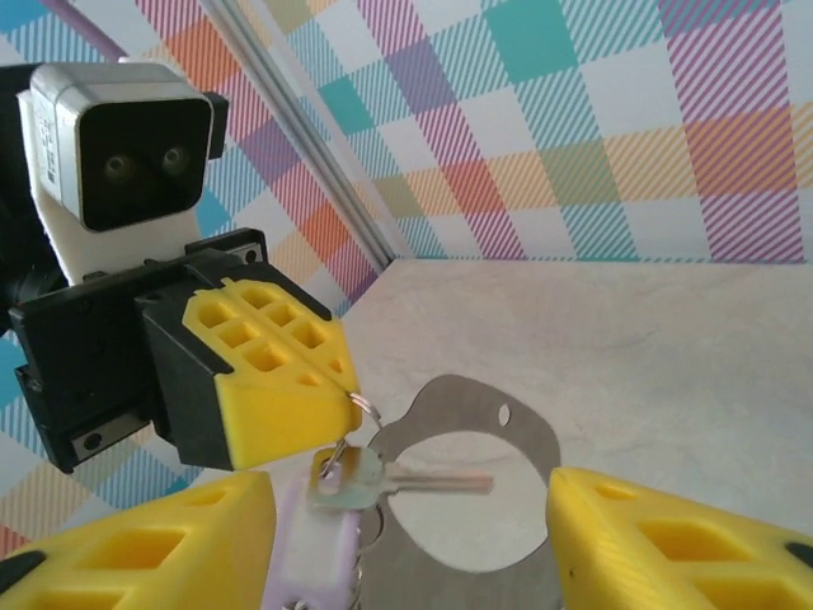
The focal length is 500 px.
The horizontal and vertical correction to target the lilac tag at <310, 548> is 25 millimeters left and 43 millimeters down.
The straight-line distance between the gripper tips and the small pale-headed key at <353, 477> is 58 millimeters.
The along-axis distance from the fingertips to the lilac tag at <310, 548> works out to 21 millimeters.
